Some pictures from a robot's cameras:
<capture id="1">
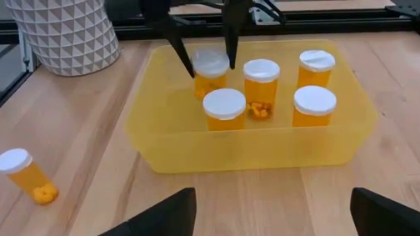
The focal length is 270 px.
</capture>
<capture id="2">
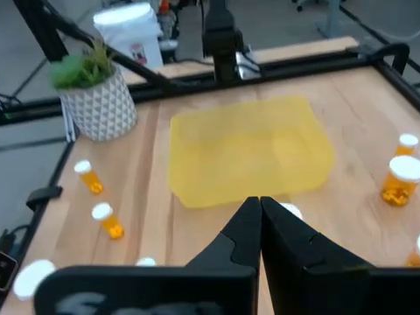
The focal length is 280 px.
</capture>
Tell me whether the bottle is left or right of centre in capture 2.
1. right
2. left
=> 1. right
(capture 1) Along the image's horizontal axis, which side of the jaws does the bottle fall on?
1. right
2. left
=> 1. right
